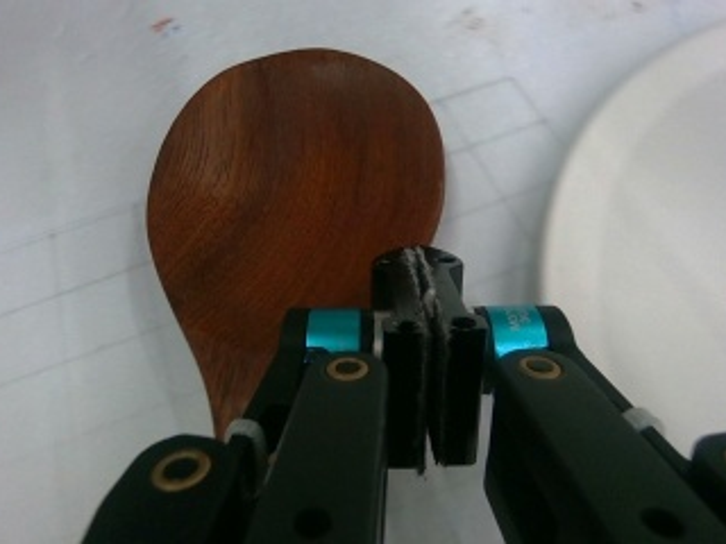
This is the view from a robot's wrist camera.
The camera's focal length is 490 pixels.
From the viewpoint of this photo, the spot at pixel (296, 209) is 0.113 metres away.
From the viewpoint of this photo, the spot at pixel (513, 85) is 0.151 metres away.
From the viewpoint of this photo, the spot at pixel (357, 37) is 0.167 metres away.
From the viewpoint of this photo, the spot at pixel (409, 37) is 0.165 metres away.
